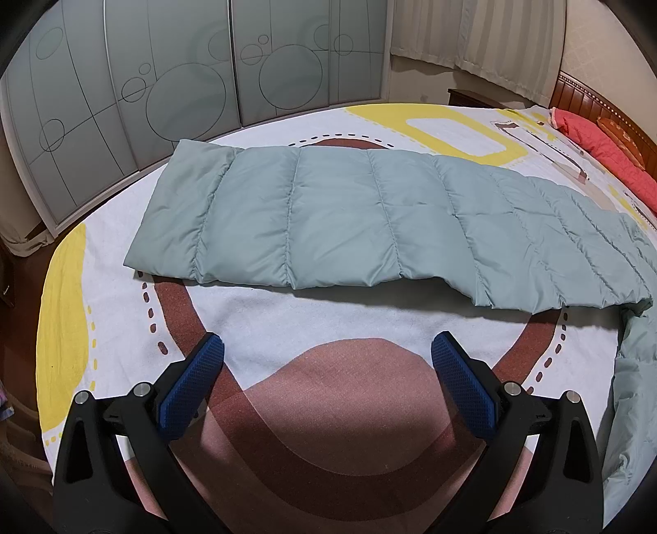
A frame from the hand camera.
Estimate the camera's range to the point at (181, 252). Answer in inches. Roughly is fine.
approximately 5 inches
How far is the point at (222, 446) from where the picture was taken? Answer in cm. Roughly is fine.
approximately 7 centimeters
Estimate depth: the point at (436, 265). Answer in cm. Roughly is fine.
approximately 10 centimeters
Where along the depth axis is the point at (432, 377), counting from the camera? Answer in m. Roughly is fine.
approximately 0.09 meters
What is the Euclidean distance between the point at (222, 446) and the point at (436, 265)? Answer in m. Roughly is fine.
approximately 0.11 meters
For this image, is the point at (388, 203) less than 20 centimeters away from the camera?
yep
